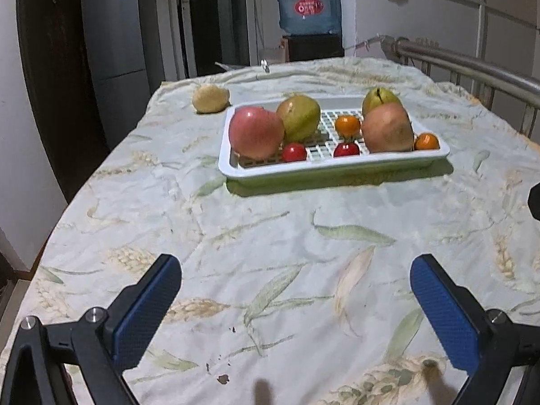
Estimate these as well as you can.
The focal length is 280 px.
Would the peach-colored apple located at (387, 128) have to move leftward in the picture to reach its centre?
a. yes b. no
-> a
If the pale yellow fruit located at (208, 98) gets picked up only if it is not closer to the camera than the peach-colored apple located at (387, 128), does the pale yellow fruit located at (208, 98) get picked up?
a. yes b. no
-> a
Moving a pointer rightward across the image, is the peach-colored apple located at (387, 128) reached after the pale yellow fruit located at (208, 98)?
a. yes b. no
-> a
